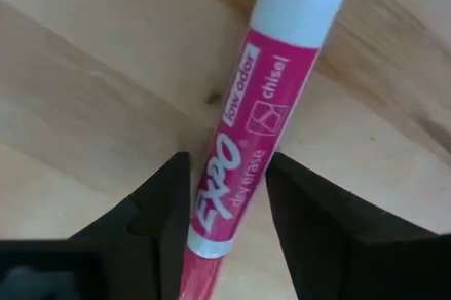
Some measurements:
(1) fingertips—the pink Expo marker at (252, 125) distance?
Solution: From the end effector fingertips to the pink Expo marker at (252, 125) it is 3.1 centimeters.
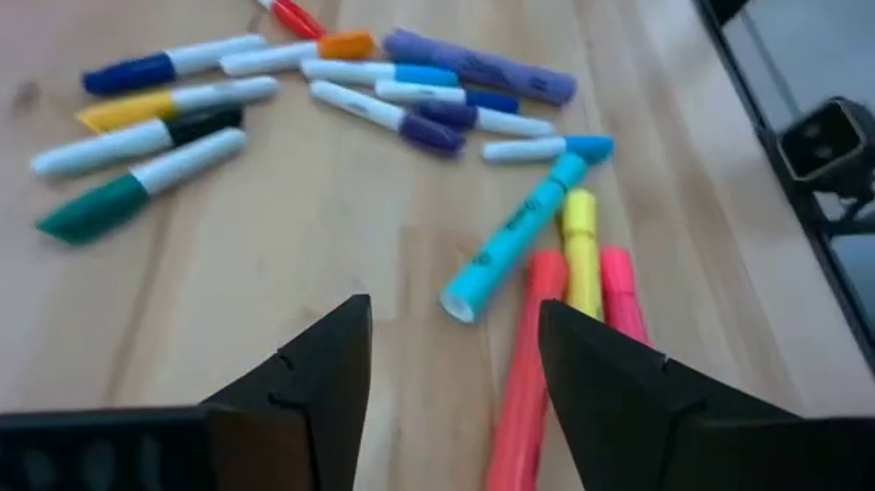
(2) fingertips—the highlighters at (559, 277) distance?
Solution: From the end effector fingertips to the highlighters at (559, 277) it is 11.4 centimeters.
